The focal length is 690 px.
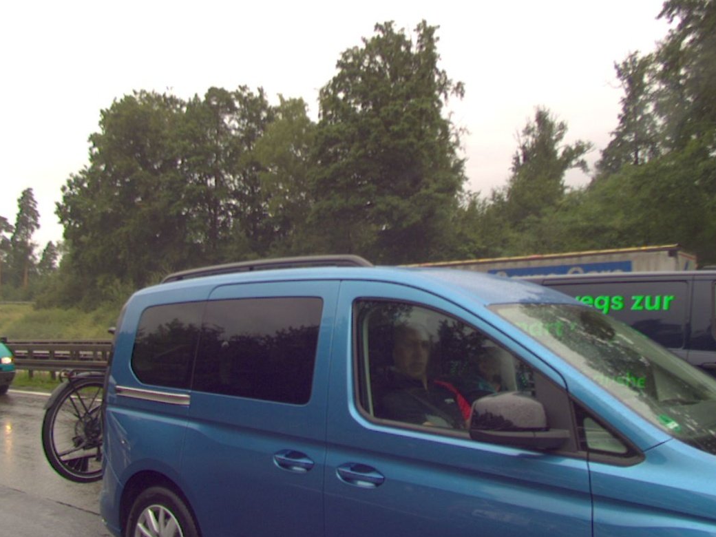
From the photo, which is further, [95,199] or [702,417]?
[95,199]

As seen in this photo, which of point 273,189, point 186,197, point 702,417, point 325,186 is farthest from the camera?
point 186,197

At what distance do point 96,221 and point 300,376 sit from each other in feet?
251

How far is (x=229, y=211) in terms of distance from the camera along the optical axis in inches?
2931

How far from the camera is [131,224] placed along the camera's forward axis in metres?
68.8

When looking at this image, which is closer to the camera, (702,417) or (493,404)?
(702,417)

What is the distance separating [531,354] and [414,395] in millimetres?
1133

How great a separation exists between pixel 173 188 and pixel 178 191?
3.91 metres

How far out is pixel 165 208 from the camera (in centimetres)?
6749

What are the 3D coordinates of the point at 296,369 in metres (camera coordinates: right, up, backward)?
(-0.28, -0.45, -3.09)

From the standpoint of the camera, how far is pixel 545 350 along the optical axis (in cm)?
274

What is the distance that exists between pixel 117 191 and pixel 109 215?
15.3ft

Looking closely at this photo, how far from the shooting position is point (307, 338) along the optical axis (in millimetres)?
3199

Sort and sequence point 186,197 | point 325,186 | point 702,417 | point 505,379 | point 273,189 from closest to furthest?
1. point 505,379
2. point 702,417
3. point 325,186
4. point 273,189
5. point 186,197

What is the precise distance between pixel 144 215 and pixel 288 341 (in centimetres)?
7070

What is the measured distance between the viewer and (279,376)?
306cm

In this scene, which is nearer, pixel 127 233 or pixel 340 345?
pixel 340 345

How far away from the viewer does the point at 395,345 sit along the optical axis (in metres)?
2.96

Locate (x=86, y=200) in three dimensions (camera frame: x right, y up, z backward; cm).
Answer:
(-3147, 770, -7812)

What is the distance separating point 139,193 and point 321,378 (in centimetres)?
7027

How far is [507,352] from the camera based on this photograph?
2554 mm

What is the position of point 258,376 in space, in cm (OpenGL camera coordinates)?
(-46, -48, -314)

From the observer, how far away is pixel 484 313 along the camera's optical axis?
2.58 m
